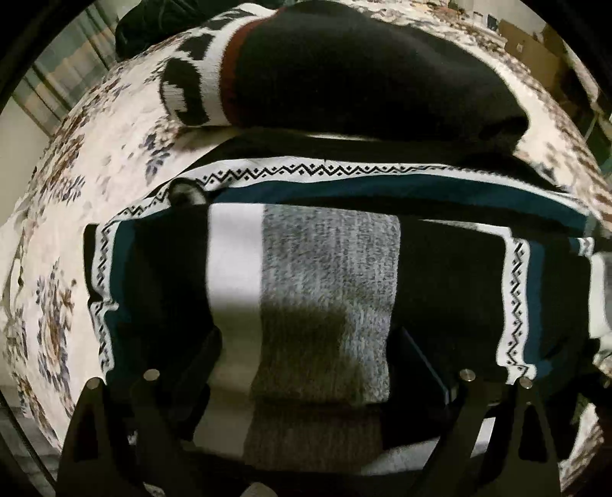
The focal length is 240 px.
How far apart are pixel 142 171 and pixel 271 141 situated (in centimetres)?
15.0

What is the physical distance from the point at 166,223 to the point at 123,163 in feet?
0.601

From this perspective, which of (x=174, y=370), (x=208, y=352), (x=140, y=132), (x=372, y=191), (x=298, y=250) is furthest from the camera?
(x=140, y=132)

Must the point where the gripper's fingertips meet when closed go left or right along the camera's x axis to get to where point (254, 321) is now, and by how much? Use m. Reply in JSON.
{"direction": "left", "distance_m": 0.026}

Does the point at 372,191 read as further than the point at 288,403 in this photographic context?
Yes

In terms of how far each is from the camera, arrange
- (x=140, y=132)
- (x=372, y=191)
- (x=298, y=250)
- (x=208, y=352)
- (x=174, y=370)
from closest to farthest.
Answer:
(x=174, y=370), (x=208, y=352), (x=298, y=250), (x=372, y=191), (x=140, y=132)

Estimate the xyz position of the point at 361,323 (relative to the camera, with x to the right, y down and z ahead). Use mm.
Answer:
(25, 31, 107)

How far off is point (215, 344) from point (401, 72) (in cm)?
18.0

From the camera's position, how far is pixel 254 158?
0.150m

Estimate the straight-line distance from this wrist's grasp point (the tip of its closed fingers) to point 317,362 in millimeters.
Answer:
29

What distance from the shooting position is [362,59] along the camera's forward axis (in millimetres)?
100

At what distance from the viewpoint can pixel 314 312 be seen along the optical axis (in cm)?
10.7

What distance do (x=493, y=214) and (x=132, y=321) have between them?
0.248m

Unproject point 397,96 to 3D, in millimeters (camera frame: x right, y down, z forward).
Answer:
(56, -102, 114)

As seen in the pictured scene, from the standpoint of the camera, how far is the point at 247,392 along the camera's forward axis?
10.7 centimetres

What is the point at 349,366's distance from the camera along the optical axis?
0.104 meters

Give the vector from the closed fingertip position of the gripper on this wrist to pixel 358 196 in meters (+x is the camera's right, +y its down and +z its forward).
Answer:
(0.031, -0.072, 0.005)

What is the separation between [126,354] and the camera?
11.0 cm

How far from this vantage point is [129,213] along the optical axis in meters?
0.149

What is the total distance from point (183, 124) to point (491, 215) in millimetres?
251

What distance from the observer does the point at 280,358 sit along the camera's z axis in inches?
4.23

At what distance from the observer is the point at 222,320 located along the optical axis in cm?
11.2

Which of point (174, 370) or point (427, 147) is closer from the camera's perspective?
point (174, 370)

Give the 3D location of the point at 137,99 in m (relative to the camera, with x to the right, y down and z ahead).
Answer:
(-0.314, -0.292, 0.270)

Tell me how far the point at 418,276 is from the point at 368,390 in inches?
2.42

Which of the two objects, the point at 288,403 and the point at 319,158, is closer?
the point at 288,403

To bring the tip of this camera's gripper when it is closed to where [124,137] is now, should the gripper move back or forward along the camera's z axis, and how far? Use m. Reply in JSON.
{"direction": "forward", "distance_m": 0.093}
